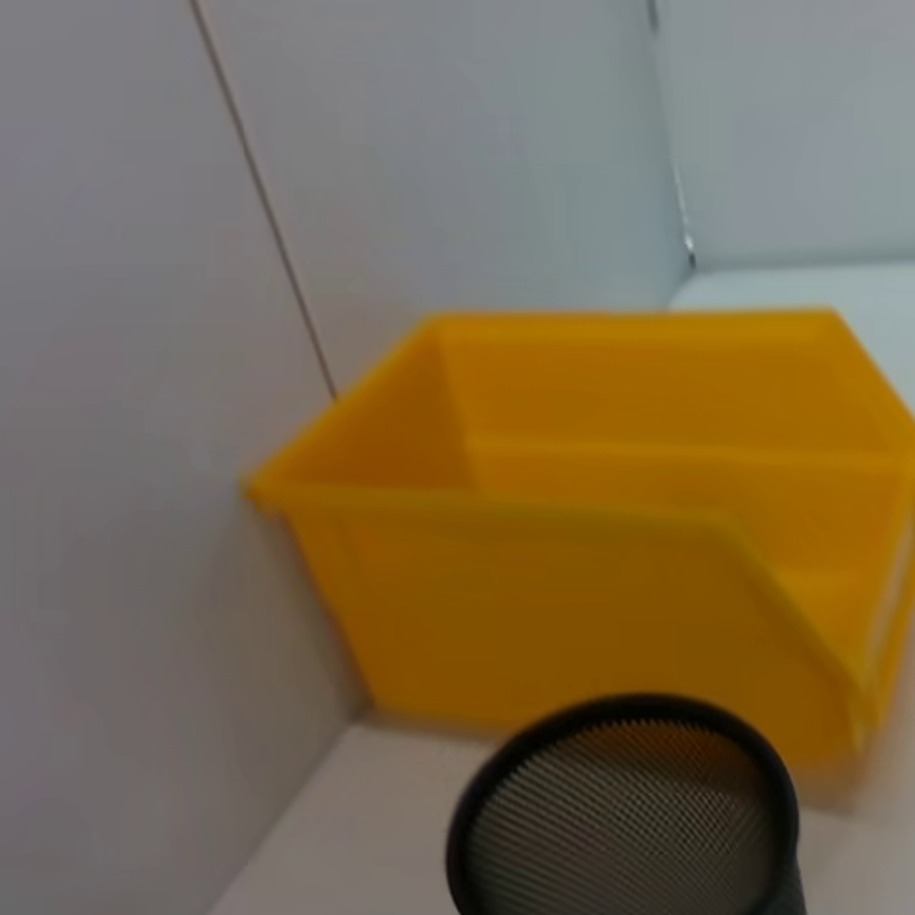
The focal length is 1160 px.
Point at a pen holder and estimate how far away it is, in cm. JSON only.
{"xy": [628, 811], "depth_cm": 31.5}
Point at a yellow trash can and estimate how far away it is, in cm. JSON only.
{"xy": [610, 536], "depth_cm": 35.7}
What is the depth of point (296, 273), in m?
0.43
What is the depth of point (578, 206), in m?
0.65
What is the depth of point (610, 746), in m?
0.31
